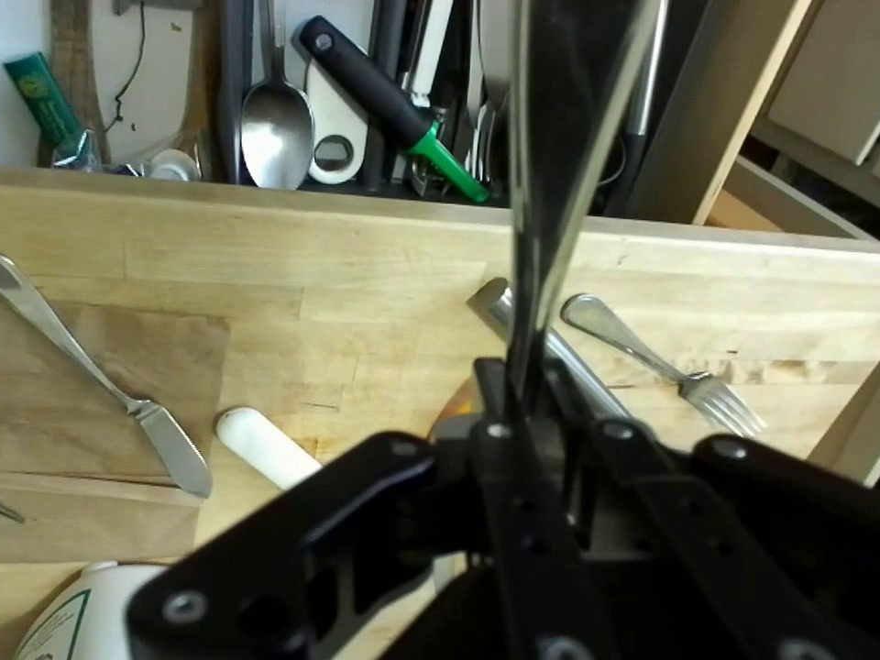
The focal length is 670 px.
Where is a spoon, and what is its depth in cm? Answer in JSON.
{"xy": [276, 111], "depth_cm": 47.3}
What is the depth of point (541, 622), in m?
0.073
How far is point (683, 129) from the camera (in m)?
0.524
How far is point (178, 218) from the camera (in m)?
0.327
